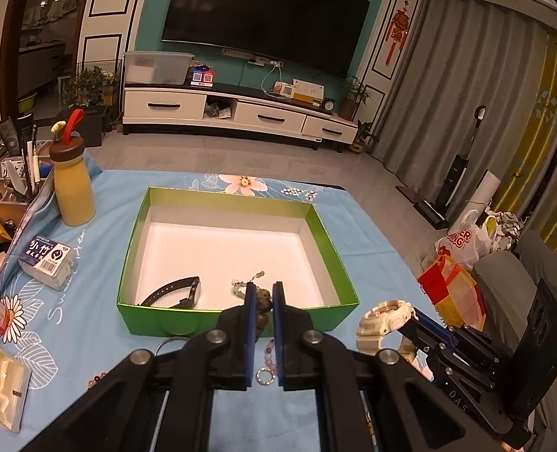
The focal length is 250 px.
how far is the green box at x=333, y=256 from the cream watch at x=383, y=318 in real life
(in centimetres)
My estimate is 19.4 centimetres.

Is the green box at x=333, y=256 less than 20 centimetres out from the lens?
no

Verify: the cream watch at x=383, y=318 has smaller depth from the camera than the yellow bottle at x=72, y=180.
yes

How far off is point x=431, y=205 from whoever took this picture, in centimetres?
About 193.7 centimetres from the camera.

Looking at this photo, what's the depth of point x=150, y=276, in centimetres?
I'd estimate 30.0 centimetres.

